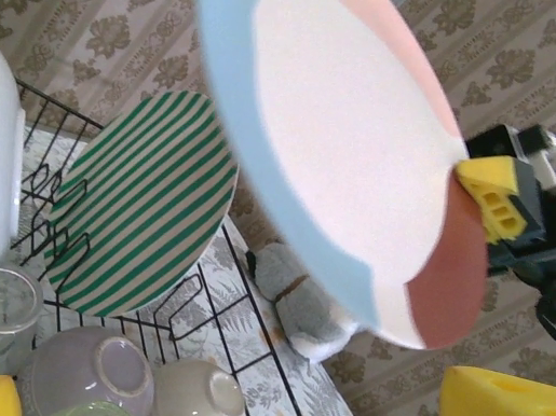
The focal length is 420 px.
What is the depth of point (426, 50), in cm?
77.7
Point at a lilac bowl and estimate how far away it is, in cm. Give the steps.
Position in the image: (83, 365)
Endpoints: (17, 376), (151, 376)
Apparent span = 151 - 17 = 134 px
Actual span ≈ 10.3 cm
Depth = focal length · actual span / apparent span = 420 · 10.3 / 134 = 32.3 cm
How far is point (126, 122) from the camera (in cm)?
48.6
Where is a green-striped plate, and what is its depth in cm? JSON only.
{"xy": [146, 193], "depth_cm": 41.3}
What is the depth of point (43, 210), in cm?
50.9
